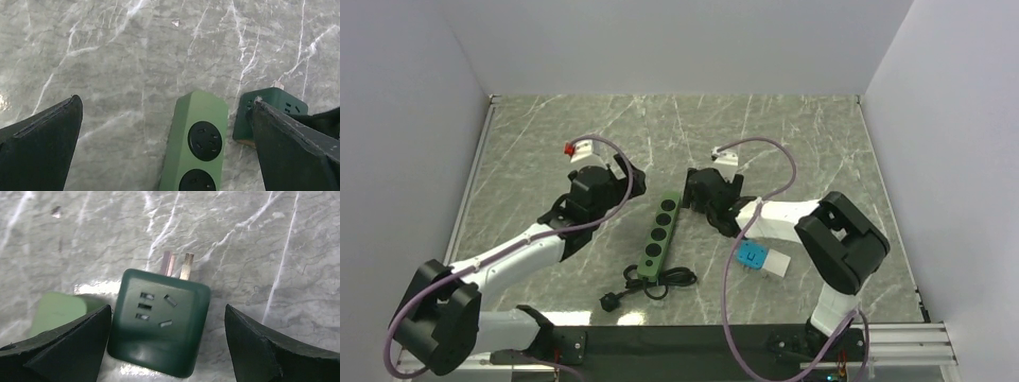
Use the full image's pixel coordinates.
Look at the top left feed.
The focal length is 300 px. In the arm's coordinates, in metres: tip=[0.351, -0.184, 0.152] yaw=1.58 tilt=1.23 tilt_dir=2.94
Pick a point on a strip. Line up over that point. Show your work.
Strip: pixel (190, 190)
Spot straight below the gripper: (92, 128)
Offset right in the picture: about 0.076 m
Offset up in the picture: about -0.051 m
Picture right, in the arm's axes = (cos(yaw), sin(yaw)) = (cos(1.58), sin(1.58)) = (-0.009, 1.000)
Picture up, in the arm's axes = (-sin(yaw), cos(yaw)) = (-1.000, -0.009)
Move = offset right * picture right + offset up * picture up = 0.076 * (-0.009, 1.000) + (-0.051) * (-1.000, -0.009) = (0.050, 0.076) m
Goal = tip + move = (0.351, -0.184) + (0.050, 0.076) = (0.401, -0.108) m
Length of the move = sqrt(0.050^2 + 0.076^2) = 0.091 m
Lined up already (within 0.02 m)? 0.091 >= 0.02, so no
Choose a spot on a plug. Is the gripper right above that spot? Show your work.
Plug: pixel (282, 98)
Spot straight below the gripper: (92, 128)
Offset right in the picture: about 0.176 m
Offset up in the picture: about 0.035 m
Picture right, in the arm's axes = (cos(yaw), sin(yaw)) = (cos(1.58), sin(1.58)) = (-0.009, 1.000)
Picture up, in the arm's axes = (-sin(yaw), cos(yaw)) = (-1.000, -0.009)
Move = offset right * picture right + offset up * picture up = 0.176 * (-0.009, 1.000) + 0.035 * (-1.000, -0.009) = (-0.037, 0.176) m
Goal = tip + move = (0.351, -0.184) + (-0.037, 0.176) = (0.314, -0.008) m
Length of the move = sqrt((-0.037)^2 + 0.176^2) = 0.180 m
Lined up (within 0.02 m)? 0.180 >= 0.02, so no
